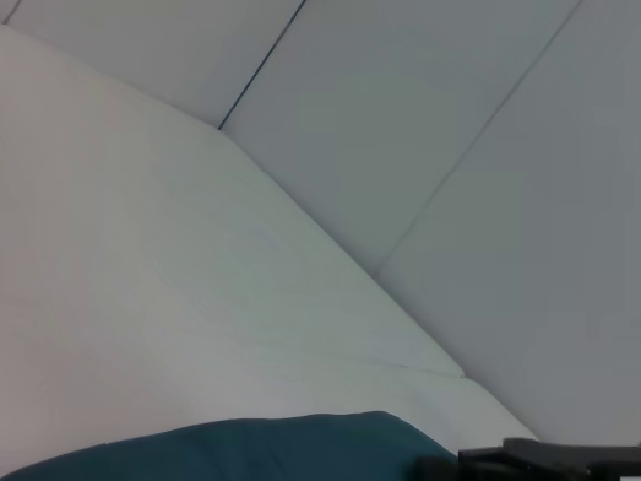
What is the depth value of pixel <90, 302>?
Maybe 45.9 cm.
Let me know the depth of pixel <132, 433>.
37.1 cm or so.
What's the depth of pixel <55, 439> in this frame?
About 33.4 cm from the camera.
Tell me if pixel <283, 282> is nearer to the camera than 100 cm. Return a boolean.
true
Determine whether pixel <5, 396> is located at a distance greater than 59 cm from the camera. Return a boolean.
false
